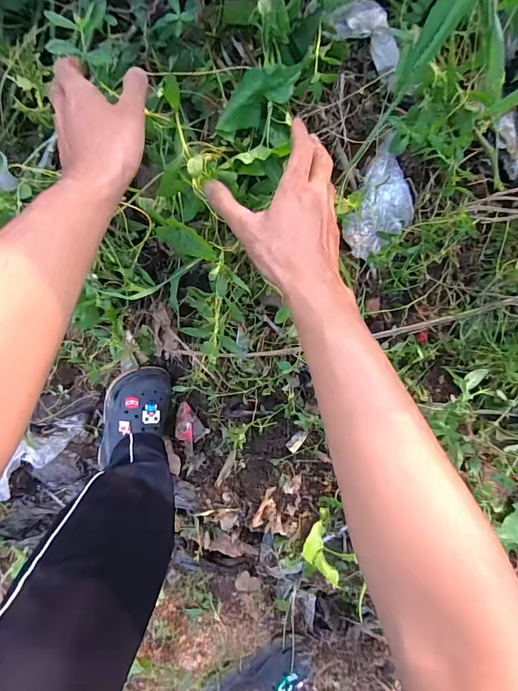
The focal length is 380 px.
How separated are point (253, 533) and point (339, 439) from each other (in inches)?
27.18

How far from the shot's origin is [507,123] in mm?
572

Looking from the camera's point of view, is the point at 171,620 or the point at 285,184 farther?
the point at 171,620

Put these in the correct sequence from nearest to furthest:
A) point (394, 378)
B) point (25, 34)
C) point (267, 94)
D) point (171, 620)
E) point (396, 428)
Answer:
point (396, 428) < point (394, 378) < point (267, 94) < point (25, 34) < point (171, 620)

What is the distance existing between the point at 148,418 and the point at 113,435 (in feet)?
0.279

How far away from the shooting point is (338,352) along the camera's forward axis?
274mm

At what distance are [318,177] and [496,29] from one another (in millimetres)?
253

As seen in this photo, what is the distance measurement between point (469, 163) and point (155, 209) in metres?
0.482

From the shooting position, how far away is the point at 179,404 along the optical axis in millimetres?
804

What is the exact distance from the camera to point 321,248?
31.9 cm

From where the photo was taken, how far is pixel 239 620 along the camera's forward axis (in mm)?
943

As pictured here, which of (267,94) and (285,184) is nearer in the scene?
(285,184)

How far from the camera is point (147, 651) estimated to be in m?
0.942

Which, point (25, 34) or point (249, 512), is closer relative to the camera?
point (25, 34)

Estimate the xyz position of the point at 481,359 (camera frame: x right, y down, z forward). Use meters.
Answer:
(0.386, 0.024, 0.664)

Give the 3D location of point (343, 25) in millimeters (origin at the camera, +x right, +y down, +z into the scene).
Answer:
(107, -403, 478)

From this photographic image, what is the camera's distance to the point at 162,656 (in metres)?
0.943

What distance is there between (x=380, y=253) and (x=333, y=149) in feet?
0.521

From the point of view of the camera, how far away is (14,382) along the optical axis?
0.671ft

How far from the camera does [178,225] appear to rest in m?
0.429

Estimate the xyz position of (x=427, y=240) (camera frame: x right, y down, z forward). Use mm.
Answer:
(258, -161, 583)

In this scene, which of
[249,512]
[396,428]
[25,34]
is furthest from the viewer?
[249,512]

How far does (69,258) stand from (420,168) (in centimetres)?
53.8
